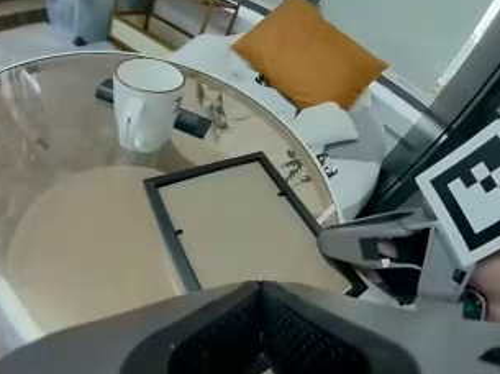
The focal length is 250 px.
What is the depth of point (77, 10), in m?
1.053
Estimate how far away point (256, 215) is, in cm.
25.7
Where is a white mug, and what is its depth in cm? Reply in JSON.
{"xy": [148, 100], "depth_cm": 23.0}
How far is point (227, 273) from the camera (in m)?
0.205
